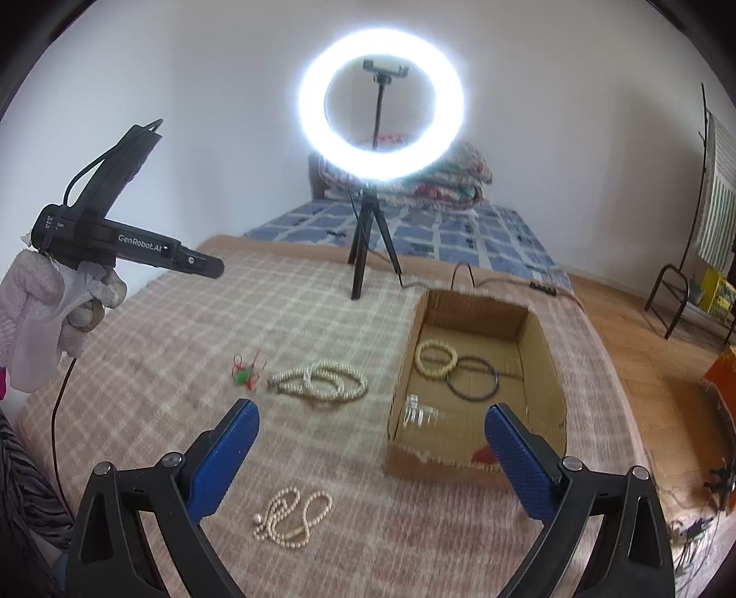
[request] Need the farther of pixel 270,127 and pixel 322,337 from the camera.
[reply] pixel 270,127
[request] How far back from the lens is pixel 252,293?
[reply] 49.4 centimetres
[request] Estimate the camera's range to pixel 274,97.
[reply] 73.4 centimetres
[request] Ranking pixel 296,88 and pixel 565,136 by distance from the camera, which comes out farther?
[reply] pixel 565,136
